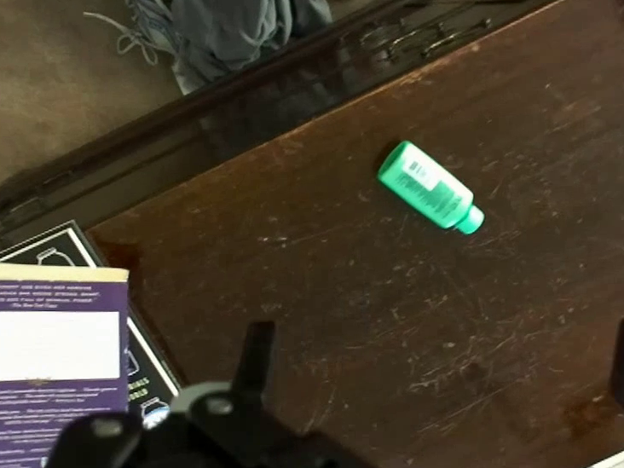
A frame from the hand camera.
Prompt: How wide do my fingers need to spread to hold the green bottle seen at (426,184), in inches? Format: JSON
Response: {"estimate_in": 1.6}

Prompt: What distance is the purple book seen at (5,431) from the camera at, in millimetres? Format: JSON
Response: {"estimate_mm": 528}

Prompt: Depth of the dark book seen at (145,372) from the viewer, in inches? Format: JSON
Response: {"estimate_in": 21.5}

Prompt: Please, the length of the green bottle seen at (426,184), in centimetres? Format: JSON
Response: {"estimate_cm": 8.8}

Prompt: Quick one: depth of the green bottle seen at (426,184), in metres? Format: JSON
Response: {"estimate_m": 0.509}

